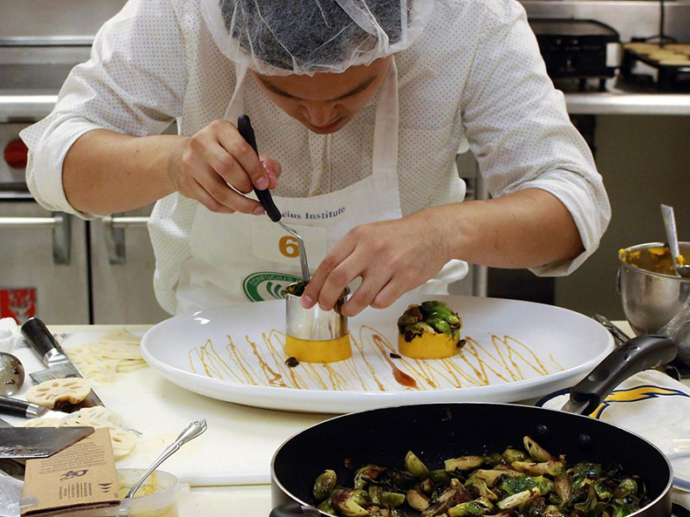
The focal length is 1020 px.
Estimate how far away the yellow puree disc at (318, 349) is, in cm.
133.0
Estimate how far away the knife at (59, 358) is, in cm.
136.0
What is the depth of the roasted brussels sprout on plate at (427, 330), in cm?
135.3
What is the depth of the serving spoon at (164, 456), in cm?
99.4
